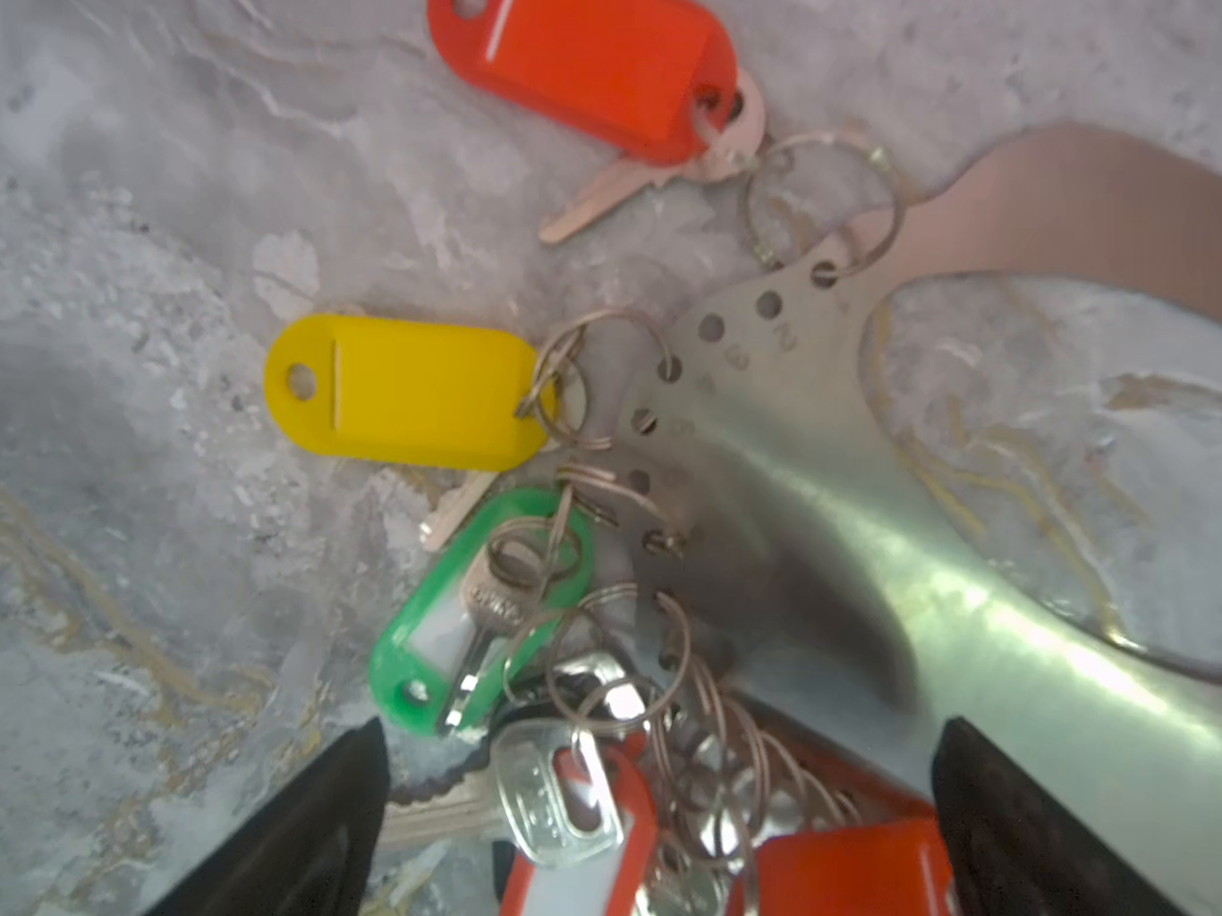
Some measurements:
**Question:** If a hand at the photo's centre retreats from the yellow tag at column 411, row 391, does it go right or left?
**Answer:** right

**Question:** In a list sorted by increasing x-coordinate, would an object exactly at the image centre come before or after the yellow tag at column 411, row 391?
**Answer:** after

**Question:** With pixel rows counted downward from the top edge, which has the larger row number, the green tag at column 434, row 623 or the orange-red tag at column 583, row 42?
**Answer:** the green tag

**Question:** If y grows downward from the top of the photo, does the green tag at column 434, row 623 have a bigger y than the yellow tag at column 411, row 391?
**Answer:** yes

